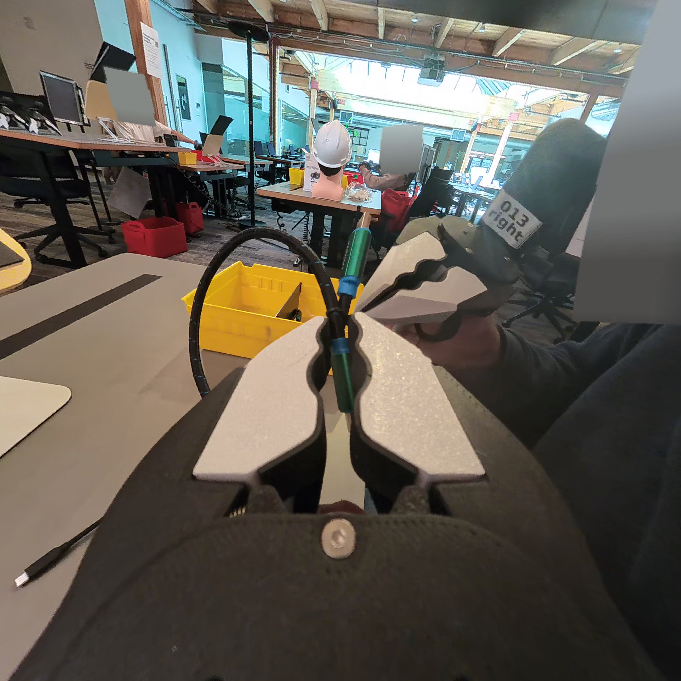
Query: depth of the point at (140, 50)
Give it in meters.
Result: 3.239 m.
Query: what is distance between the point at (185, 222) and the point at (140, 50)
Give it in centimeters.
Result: 200.0 cm.
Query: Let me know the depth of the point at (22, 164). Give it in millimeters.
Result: 2172 mm.
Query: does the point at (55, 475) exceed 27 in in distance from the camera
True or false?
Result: False.
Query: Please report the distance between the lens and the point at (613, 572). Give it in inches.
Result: 7.2 in.
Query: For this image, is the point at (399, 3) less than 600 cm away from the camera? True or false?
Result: True.
